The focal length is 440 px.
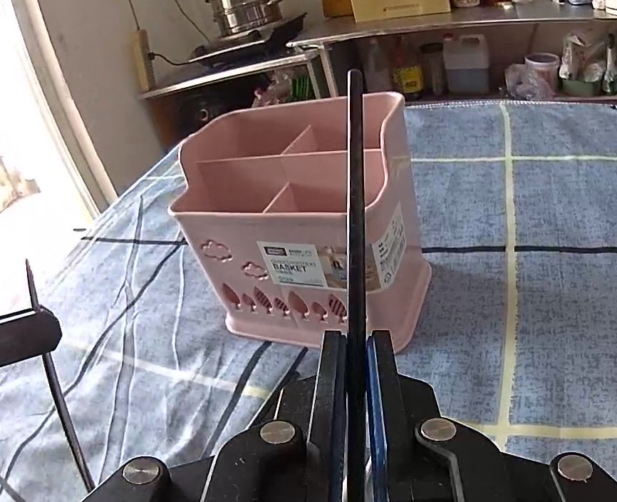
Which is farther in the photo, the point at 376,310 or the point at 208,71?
the point at 208,71

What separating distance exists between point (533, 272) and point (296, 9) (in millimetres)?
1610

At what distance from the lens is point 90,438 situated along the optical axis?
27.9cm

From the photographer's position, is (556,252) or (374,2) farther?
(374,2)

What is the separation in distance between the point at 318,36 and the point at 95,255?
992 millimetres

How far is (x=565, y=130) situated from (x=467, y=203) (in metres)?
0.191

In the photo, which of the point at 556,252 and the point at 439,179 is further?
the point at 439,179

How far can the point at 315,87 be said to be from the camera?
1268mm

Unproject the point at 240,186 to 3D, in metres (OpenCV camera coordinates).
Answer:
(-0.047, -0.043, 0.294)

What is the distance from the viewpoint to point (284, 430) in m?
0.081

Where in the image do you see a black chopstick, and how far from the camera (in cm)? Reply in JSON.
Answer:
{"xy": [355, 199], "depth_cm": 12.9}

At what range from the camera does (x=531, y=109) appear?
0.484m

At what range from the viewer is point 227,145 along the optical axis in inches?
12.79

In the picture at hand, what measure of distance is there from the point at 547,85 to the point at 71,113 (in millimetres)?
1615

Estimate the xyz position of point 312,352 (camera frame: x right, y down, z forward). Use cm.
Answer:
(0.2, 6.9, 29.4)

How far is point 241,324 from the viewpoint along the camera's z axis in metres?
0.325

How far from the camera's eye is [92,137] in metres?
1.345

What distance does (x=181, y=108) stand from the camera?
1609mm
